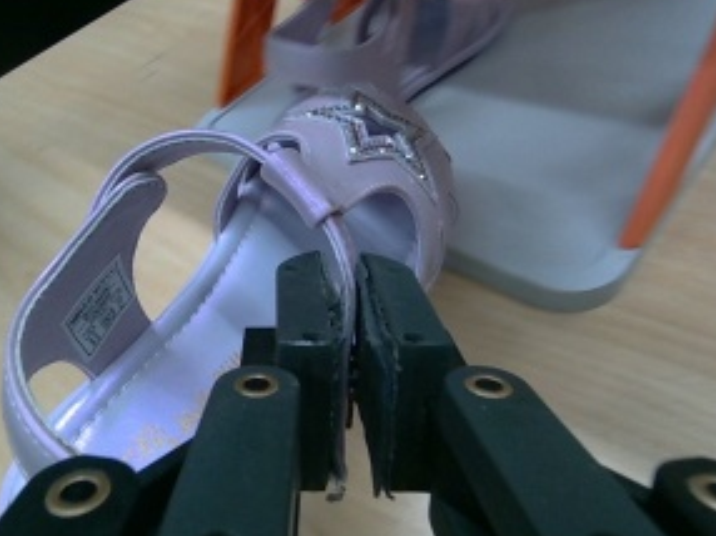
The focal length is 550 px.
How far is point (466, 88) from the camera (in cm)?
29.0
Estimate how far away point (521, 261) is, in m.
0.204
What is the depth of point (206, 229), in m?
0.279
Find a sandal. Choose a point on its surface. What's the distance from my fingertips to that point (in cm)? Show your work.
Where the fingertips would meet: at (335, 294), depth: about 11.2 cm
Sandal: at (339, 184), depth: about 13.1 cm
Ahead = object depth - fingertip depth = 13.1 - 11.2 = 1.9 cm
Right of the fingertips: about 0.3 cm
Down from the fingertips: about -2.5 cm
Total distance = sqrt(ahead^2 + right^2 + down^2) = sqrt(1.9^2 + 0.3^2 + (-2.5)^2) = 3.2 cm
